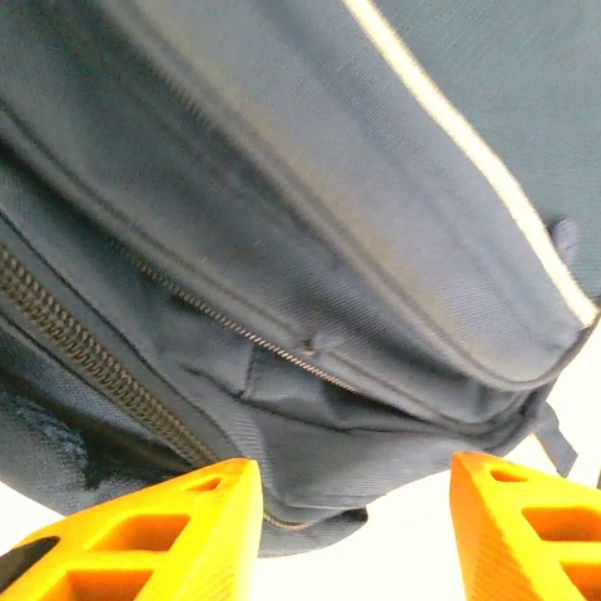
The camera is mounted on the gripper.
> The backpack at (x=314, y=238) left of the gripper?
Yes
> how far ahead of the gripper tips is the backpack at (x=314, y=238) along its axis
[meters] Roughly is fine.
0.06 meters
